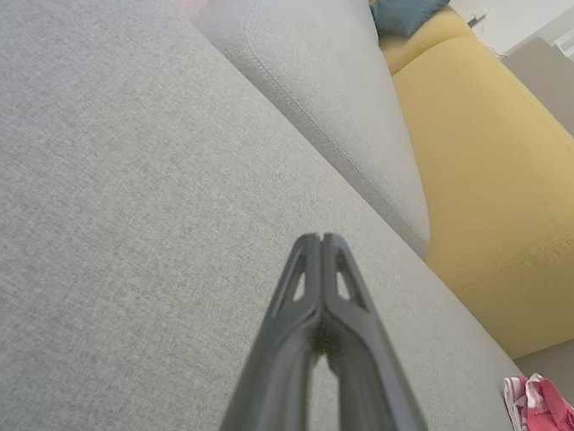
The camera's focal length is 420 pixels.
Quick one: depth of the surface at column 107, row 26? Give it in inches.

Approximately 11.5 inches.

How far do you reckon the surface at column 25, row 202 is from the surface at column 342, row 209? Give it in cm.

Approximately 29.5 centimeters.

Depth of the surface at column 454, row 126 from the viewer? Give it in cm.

Approximately 110.6 centimeters.

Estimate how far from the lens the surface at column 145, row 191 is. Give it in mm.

Approximately 233 millimeters.

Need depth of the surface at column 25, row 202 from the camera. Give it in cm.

Approximately 18.3 centimeters.

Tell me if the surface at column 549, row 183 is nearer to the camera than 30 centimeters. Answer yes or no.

No.

